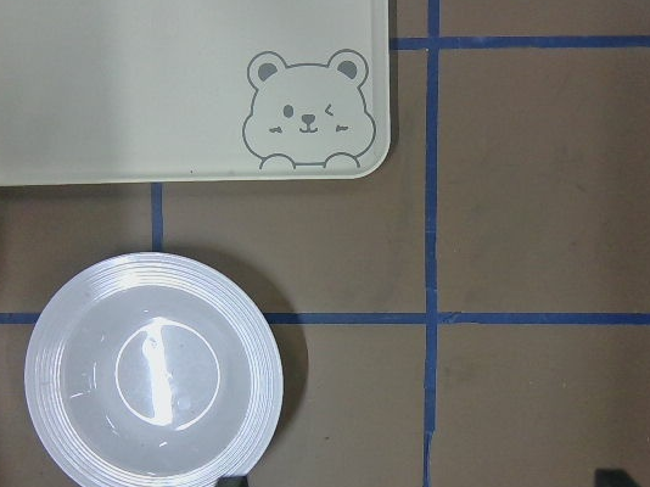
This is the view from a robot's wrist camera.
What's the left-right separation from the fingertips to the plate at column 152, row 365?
8 inches to the left.
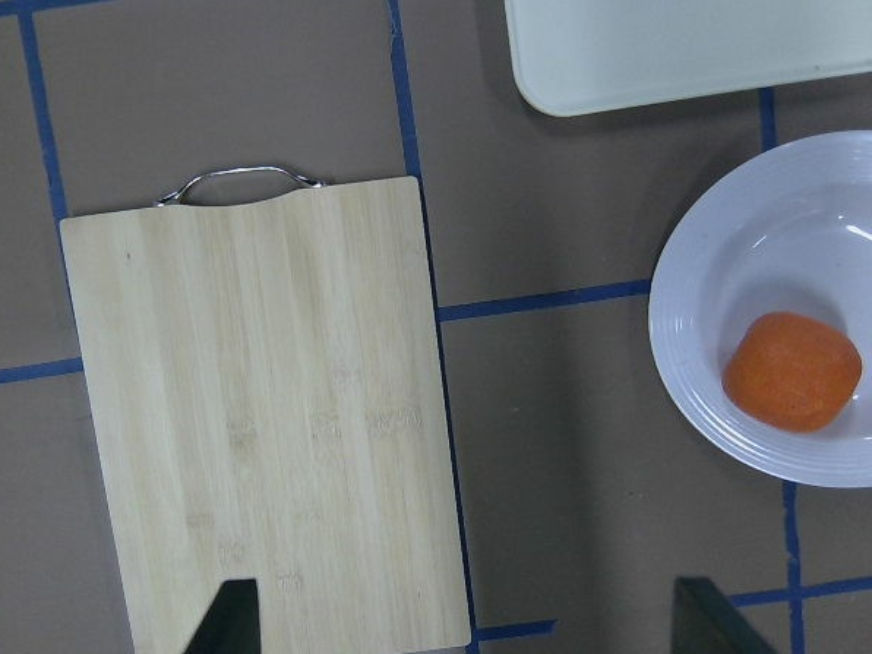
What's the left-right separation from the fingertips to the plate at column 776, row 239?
9 inches to the right.
